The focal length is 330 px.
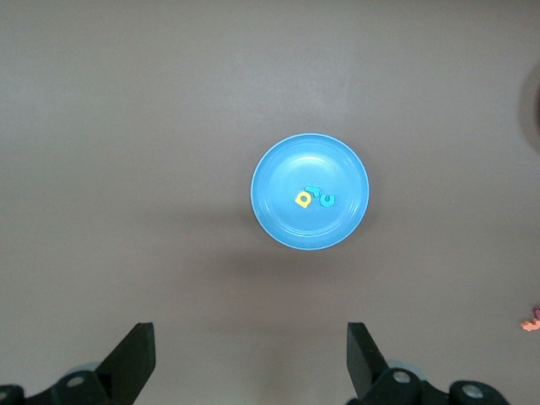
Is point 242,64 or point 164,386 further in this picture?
point 164,386

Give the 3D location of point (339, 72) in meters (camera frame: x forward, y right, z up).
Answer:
(0.533, 0.110, 0.219)

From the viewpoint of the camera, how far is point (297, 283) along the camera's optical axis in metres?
0.601

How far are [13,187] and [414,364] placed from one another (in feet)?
2.672

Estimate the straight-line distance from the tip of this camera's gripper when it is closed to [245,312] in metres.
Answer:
0.473

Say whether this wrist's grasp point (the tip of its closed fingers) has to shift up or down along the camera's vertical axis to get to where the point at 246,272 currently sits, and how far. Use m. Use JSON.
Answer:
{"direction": "down", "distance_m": 0.059}

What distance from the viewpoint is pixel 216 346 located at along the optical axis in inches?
24.79

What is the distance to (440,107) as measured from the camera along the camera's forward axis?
538mm

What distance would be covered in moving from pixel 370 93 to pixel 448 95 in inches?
5.02

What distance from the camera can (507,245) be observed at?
0.577 m

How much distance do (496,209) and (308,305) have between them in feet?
1.221

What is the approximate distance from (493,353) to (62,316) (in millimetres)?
830

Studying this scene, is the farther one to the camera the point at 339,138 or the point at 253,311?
the point at 253,311

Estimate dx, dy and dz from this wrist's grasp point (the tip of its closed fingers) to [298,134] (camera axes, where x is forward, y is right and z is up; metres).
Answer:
(0.364, 0.052, 0.178)

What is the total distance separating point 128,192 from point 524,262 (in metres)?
0.719

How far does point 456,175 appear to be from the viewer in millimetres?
557

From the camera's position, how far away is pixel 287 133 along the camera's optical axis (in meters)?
0.554

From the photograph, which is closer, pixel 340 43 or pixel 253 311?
pixel 340 43

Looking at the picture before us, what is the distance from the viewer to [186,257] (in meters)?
0.599

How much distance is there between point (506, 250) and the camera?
57.8 cm

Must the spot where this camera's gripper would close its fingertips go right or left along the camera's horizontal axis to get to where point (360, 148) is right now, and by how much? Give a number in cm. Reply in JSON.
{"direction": "right", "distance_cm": 16.0}

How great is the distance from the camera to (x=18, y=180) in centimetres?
58.3

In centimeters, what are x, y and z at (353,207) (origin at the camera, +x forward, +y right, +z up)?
(56.2, 13.8, -0.2)

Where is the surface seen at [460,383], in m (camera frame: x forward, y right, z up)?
(0.099, 0.057, -0.054)

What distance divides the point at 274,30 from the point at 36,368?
784mm
